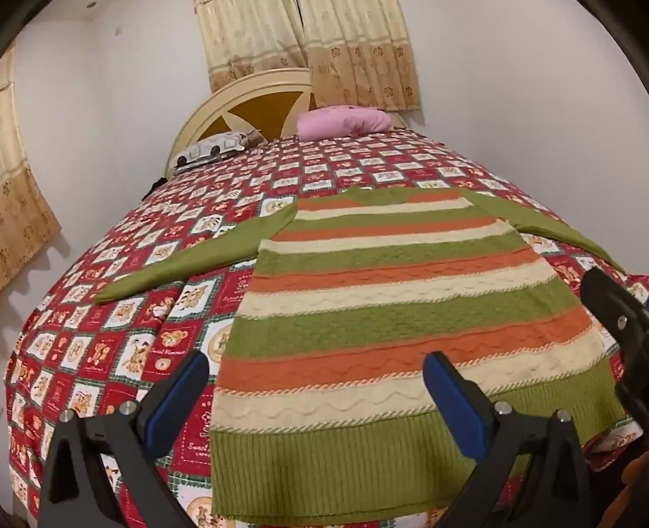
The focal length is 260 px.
In this photo, of point (301, 89) and point (156, 389), the more distant one is point (301, 89).
Measured from the camera, point (350, 336) is 23.7 centimeters away.
The distance from point (156, 389) to point (179, 206) is 90.7 centimeters.
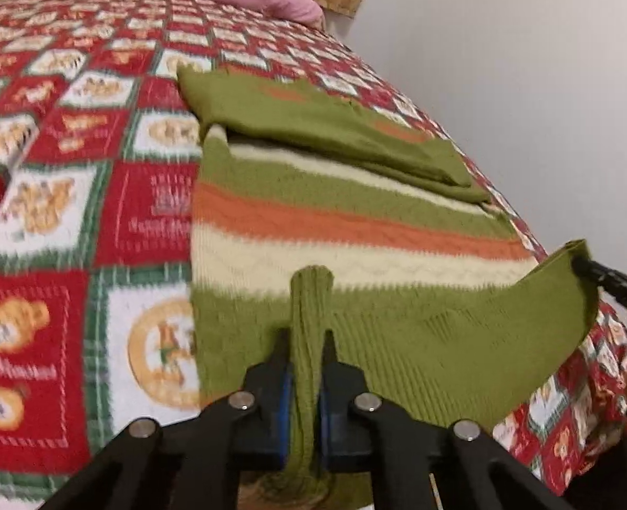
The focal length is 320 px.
In this photo, of point (172, 361) and point (401, 247), the more distant one is point (401, 247).
Measured from the camera, point (97, 99) is 23.8 centimeters away.
The distance from point (172, 361) to point (482, 11) is 210.4 centimeters.
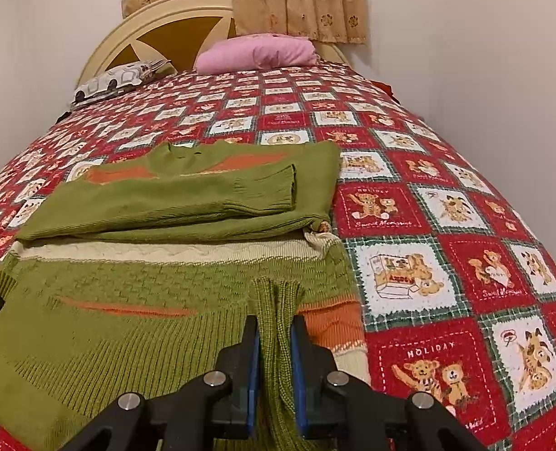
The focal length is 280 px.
In this photo, of point (397, 192) and point (251, 334), the more distant one is point (397, 192).
Measured from the camera, point (366, 211) is 26.8 centimeters away.
The distance from point (152, 141) to point (366, 211) is 40.6 centimeters.
